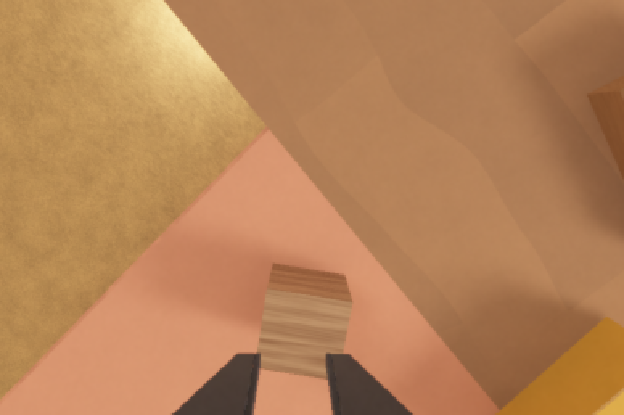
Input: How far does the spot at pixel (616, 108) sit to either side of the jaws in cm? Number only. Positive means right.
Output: 14.5
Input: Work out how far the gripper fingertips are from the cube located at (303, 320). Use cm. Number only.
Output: 6.2
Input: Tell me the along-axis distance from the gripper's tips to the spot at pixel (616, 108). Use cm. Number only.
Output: 7.7
